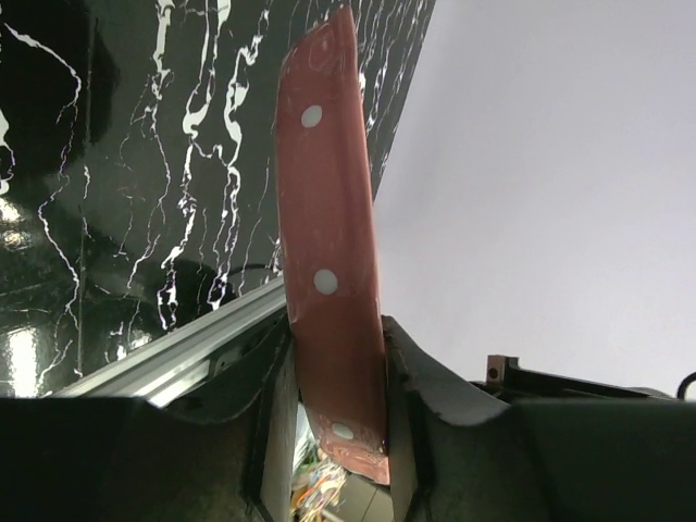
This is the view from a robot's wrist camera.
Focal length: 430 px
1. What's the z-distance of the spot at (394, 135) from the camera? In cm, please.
67.4 centimeters
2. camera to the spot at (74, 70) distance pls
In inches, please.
8.2 inches
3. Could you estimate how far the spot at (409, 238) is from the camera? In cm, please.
73.6 centimeters
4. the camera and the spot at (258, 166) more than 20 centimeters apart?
yes
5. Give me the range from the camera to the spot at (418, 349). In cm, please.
10.3 centimeters
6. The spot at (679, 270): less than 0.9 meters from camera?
yes
